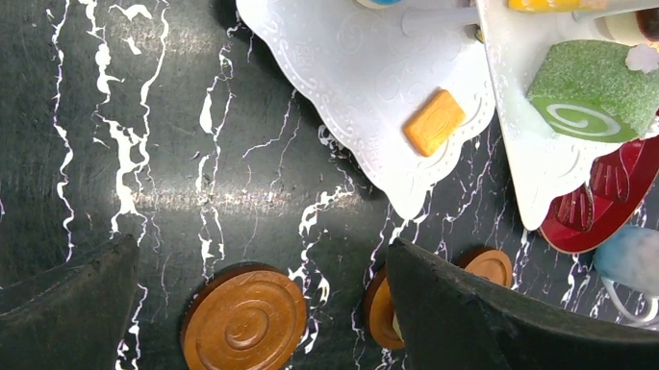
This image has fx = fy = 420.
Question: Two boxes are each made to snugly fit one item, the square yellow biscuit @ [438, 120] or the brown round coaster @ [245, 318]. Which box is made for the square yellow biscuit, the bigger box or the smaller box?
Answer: The smaller box.

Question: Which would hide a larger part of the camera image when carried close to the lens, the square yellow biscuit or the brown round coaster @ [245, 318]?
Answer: The brown round coaster.

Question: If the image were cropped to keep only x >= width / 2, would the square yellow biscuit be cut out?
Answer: No.

